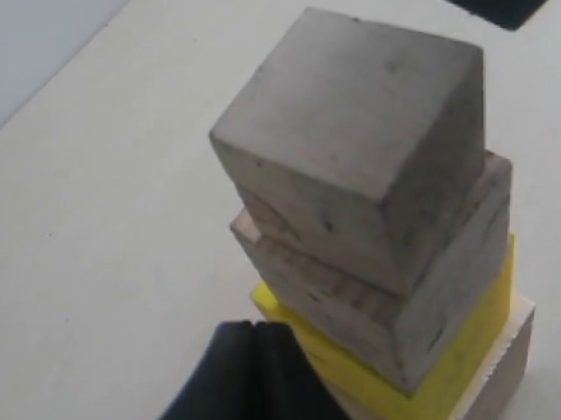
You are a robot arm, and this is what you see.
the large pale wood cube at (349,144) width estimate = 5.1 centimetres
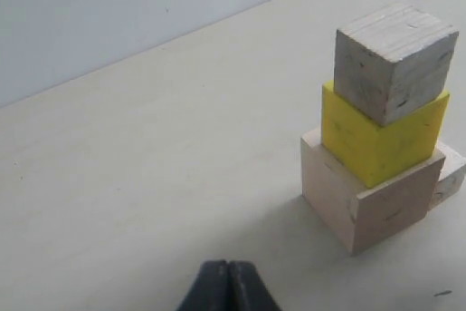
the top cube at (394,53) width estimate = 7.3 centimetres
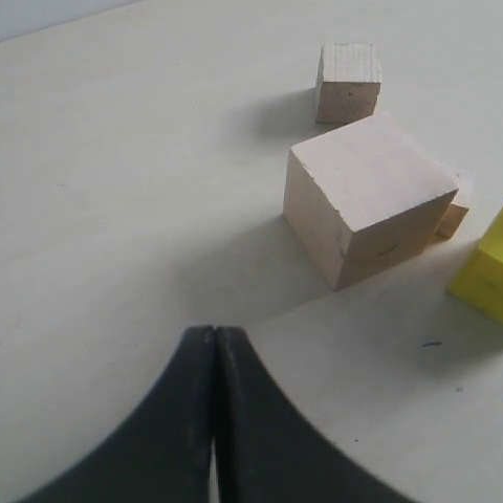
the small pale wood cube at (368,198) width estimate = 11.3 centimetres
